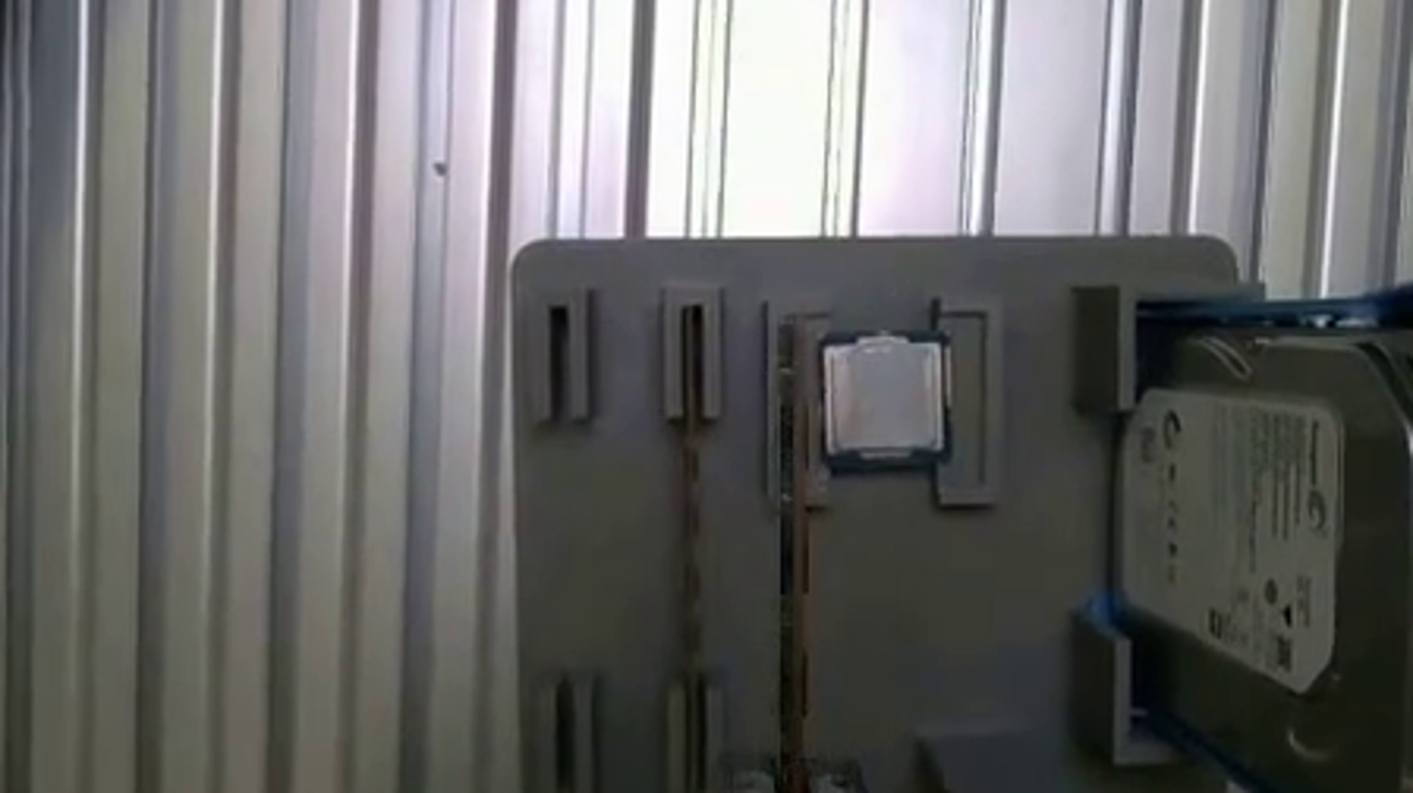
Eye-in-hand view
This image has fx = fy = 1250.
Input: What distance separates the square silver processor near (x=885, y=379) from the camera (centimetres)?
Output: About 34.1 centimetres.
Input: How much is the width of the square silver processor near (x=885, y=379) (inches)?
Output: About 1.3 inches.
